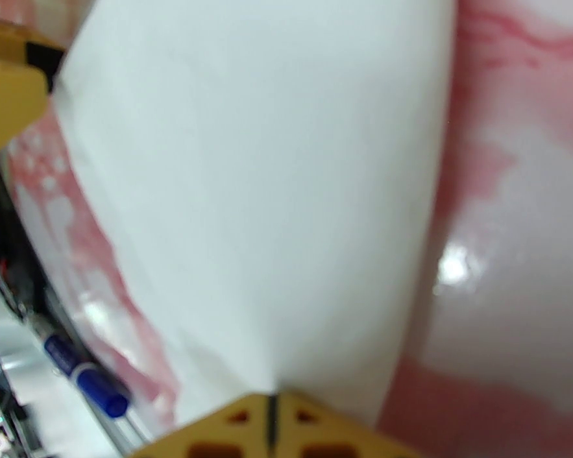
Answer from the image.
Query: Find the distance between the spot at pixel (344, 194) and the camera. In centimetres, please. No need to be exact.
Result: 7 centimetres.
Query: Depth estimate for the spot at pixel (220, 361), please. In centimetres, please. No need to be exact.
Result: 11 centimetres.
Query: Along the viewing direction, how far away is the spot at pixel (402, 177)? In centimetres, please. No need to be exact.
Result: 6 centimetres.
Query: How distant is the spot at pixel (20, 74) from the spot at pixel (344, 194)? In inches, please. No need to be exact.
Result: 4 inches.
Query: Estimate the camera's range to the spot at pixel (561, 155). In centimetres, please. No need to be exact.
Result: 5 centimetres.
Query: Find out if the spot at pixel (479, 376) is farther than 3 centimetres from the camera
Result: Yes.
